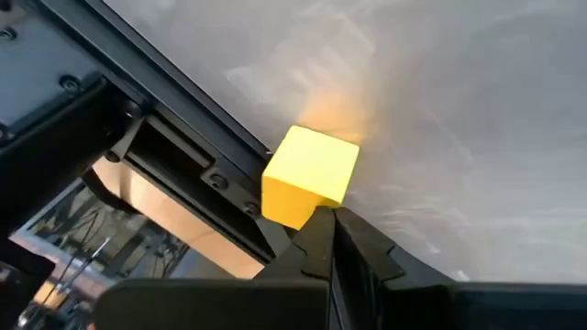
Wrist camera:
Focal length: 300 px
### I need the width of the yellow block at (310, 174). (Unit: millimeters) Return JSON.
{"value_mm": 30}

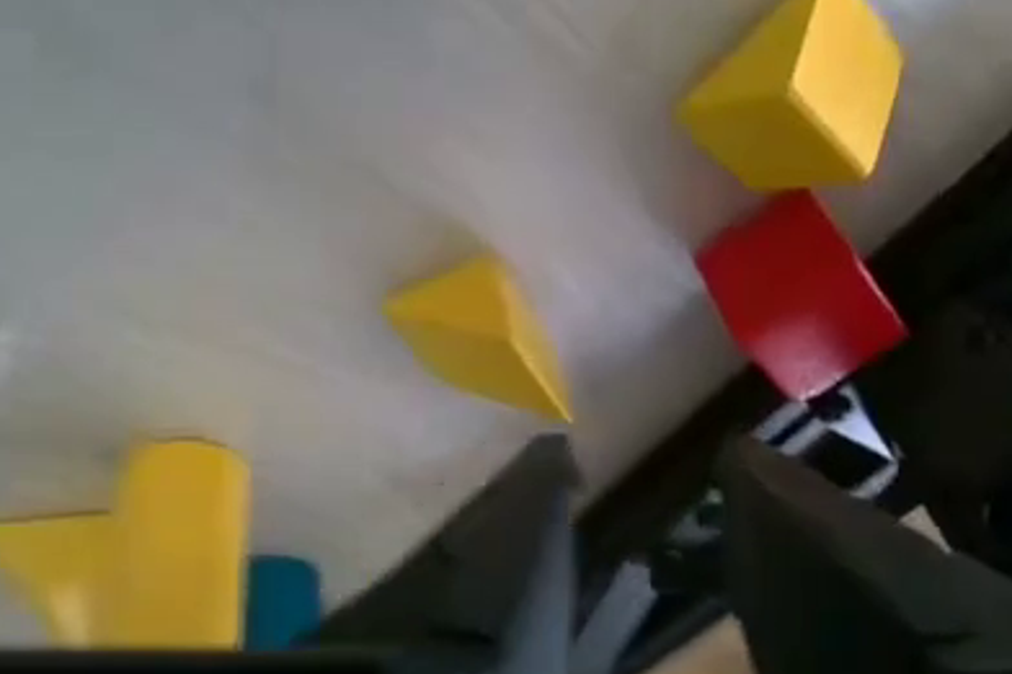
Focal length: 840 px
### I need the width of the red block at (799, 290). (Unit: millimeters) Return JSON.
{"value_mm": 30}

